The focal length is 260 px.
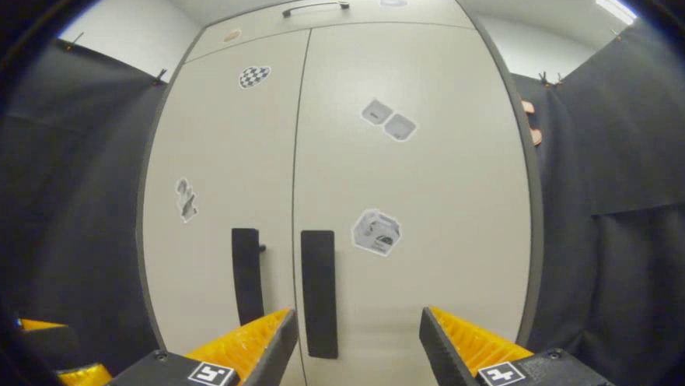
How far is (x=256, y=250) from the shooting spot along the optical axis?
0.218m

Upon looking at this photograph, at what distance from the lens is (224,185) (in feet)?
0.880

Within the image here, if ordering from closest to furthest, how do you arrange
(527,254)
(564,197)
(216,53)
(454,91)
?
(527,254) < (454,91) < (216,53) < (564,197)

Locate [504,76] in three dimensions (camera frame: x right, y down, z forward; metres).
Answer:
(0.199, -0.175, 0.234)

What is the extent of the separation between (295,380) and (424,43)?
1.698ft

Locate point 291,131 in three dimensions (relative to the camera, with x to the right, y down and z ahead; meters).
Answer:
(-0.057, -0.079, 0.267)

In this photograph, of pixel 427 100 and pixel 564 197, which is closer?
pixel 427 100

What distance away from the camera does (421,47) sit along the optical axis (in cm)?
26.2

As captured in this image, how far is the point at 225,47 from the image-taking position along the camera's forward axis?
1.059 ft

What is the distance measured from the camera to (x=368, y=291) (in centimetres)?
22.4

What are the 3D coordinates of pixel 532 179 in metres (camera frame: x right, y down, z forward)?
(0.201, -0.022, 0.208)

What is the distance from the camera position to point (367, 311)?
220 millimetres

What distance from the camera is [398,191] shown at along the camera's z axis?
0.235m

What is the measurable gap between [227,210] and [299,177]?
96mm

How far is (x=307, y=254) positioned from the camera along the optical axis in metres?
0.206

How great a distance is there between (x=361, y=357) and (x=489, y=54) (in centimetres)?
45.5

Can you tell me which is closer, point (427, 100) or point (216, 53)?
point (427, 100)

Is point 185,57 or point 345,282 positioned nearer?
point 345,282

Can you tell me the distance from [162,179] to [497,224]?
419 mm

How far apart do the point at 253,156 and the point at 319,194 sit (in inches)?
3.77

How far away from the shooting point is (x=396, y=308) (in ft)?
0.707

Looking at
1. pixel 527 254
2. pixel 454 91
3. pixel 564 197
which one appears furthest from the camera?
pixel 564 197

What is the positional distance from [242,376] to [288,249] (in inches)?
7.12
